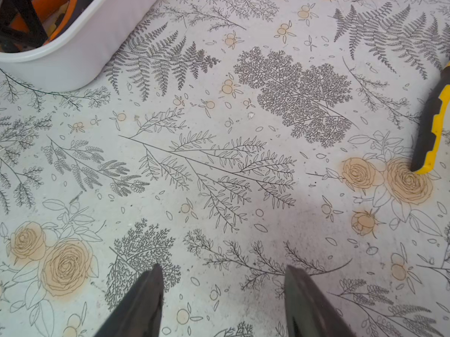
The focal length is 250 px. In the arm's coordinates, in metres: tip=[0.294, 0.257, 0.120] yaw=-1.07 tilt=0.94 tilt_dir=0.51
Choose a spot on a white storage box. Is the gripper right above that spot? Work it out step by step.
White storage box: pixel (59, 66)
Spot straight below the gripper: (222, 284)
Gap right in the image ≈ -0.142 m
Gap up in the image ≈ 0.157 m
Image right, in the arm's axes = (cos(yaw), sin(yaw)) = (cos(-1.07), sin(-1.07)) = (0.480, -0.877)
Image up, in the arm's axes = (-sin(yaw), cos(yaw)) = (0.877, 0.480)
Move = gap right × image right + gap up × image up = -0.142 × (0.480, -0.877) + 0.157 × (0.877, 0.480) = (0.070, 0.200) m
Target = tip + move = (0.294, 0.257) + (0.070, 0.200) = (0.364, 0.457) m
Distance to move = √(0.070² + 0.200²) = 0.212 m
Lined up (within 0.02 m)? 0.212 ≥ 0.02, so no
